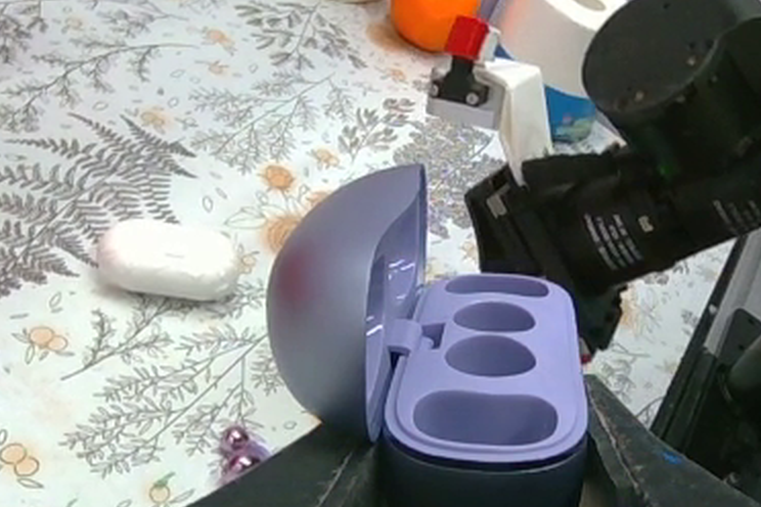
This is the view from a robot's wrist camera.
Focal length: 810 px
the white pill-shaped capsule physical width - 38 mm.
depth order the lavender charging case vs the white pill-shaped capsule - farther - The white pill-shaped capsule.
